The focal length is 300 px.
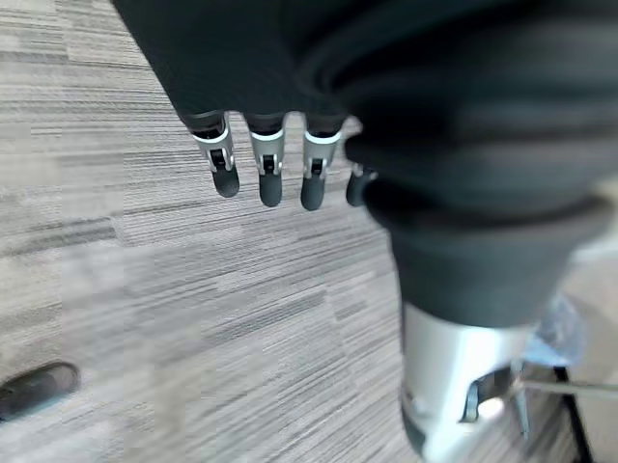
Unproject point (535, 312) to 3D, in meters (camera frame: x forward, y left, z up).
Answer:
(0.062, -0.045, -0.013)

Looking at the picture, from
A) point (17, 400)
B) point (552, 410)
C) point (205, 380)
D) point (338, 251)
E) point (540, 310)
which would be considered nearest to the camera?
point (540, 310)

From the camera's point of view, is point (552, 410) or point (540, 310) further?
point (552, 410)

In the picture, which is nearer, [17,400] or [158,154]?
[17,400]

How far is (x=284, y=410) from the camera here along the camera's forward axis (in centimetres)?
63.8

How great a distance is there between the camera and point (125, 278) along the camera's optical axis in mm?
525

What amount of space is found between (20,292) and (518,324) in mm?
623

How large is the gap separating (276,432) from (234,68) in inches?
27.39

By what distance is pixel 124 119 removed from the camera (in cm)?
56.3

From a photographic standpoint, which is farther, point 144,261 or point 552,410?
point 552,410

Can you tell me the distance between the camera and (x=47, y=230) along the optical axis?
481 mm

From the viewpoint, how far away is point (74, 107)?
1.721 ft

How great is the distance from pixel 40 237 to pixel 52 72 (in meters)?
0.289

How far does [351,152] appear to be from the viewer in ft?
0.217

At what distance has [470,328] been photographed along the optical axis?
6.3cm

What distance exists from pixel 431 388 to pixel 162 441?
0.598 metres

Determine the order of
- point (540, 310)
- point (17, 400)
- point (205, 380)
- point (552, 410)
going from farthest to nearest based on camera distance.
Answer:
point (552, 410), point (205, 380), point (17, 400), point (540, 310)

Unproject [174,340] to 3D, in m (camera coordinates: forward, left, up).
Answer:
(0.551, 0.256, -0.166)

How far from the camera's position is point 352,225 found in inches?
32.63

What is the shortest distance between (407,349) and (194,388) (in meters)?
0.581

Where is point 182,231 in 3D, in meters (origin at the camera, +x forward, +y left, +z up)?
(0.586, 0.258, 0.033)

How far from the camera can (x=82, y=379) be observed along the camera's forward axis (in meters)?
0.473

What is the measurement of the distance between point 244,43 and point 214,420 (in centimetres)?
64.2
